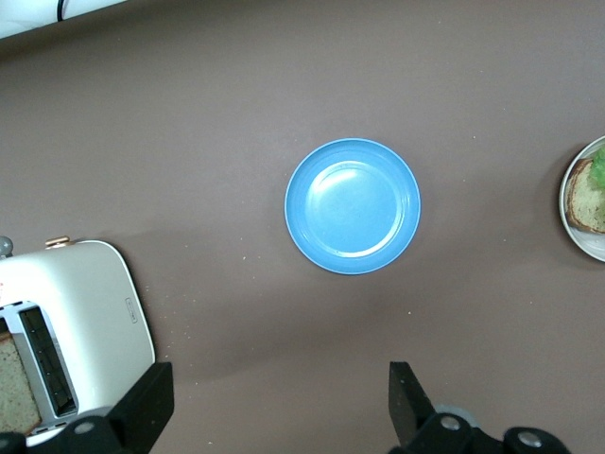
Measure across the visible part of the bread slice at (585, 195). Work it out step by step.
Physical span ≈ 10.3 cm
Opposite edges: (585, 159), (585, 230)
Span in pixels = 230 - 159 = 71 px
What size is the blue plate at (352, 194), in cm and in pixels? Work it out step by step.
Physical span ≈ 19.7 cm
Opposite edges: (304, 254), (400, 159)
Span in pixels = √((400 - 304)² + (254 - 159)²) = 135 px
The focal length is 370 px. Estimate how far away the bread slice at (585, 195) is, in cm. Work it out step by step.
Distance = focal length × physical span / span in pixels = 370 × 10.3 / 71 = 53.7 cm
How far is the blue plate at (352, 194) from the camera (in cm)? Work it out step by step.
Distance = focal length × physical span / span in pixels = 370 × 19.7 / 135 = 54.0 cm
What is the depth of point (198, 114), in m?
0.546
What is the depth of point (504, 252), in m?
0.562
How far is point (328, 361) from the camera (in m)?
0.571
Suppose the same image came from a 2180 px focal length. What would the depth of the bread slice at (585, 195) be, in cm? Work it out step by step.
Distance = focal length × physical span / span in pixels = 2180 × 10.3 / 71 = 316.3 cm
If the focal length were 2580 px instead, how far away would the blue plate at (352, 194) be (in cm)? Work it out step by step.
Distance = focal length × physical span / span in pixels = 2580 × 19.7 / 135 = 376.5 cm
